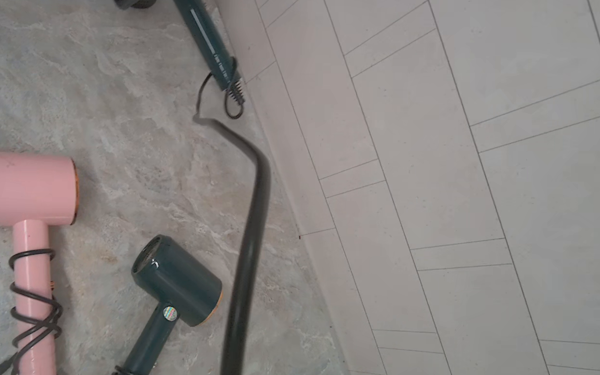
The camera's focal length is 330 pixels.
Prompt: Find the depth of the spot at [22, 205].
Response: Estimated at 11.0in.

Prompt: What's the range from the camera to the spot at [343, 147]?
Response: Maybe 25.5in.

Prompt: Does the spot at [135, 359] lie farther from the camera than the spot at [378, 146]?
Response: Nope.

Prompt: What distance is the spot at [430, 359] from the camera at?
Response: Roughly 25.9in from the viewpoint.

Prompt: how far is the spot at [479, 191] from the spot at [305, 366] in real life
Response: Around 16.0in.

